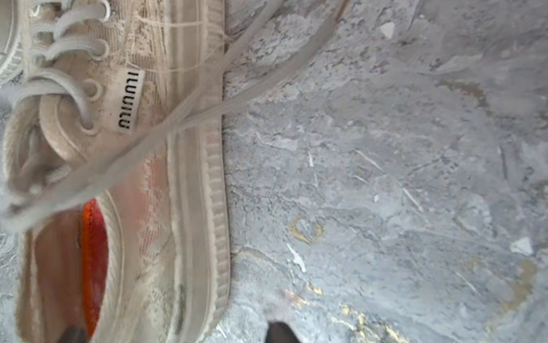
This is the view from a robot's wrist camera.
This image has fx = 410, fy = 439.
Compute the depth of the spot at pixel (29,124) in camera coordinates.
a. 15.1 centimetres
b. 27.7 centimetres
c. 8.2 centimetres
a

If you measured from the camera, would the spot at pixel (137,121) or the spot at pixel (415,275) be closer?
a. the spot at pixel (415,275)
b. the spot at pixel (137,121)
b

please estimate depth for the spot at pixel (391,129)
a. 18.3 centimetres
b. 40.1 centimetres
a

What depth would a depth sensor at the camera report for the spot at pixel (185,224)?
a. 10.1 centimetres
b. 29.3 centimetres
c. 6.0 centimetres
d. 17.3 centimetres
d

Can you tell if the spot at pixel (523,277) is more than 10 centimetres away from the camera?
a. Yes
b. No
a

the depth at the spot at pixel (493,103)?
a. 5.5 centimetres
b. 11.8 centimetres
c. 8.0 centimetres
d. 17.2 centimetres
d

